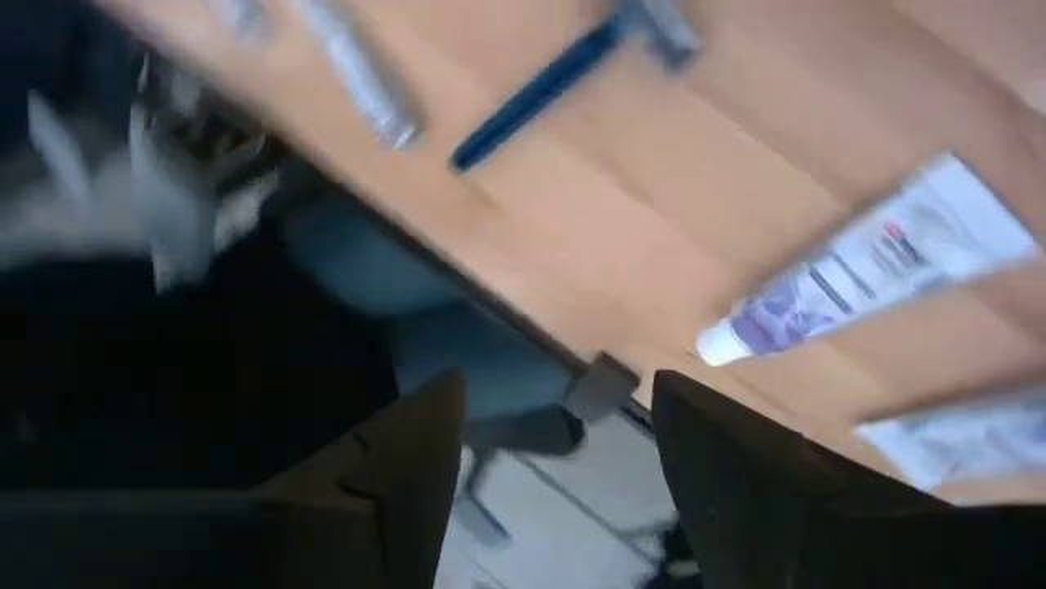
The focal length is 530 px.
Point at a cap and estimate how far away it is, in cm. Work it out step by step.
Position in the image: (721, 346)
Edges: (709, 327), (732, 361)
Size in the image = sqrt((732 - 709)^2 + (361 - 327)^2) = 41 px
True size: about 1.6 cm
Depth = focal length * true size / size in the image = 530 * 1.6 / 41 = 20.7 cm
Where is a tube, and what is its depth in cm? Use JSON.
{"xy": [938, 236], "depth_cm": 15.6}
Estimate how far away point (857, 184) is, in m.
0.16
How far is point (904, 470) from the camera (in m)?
0.22
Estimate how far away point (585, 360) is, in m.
0.29
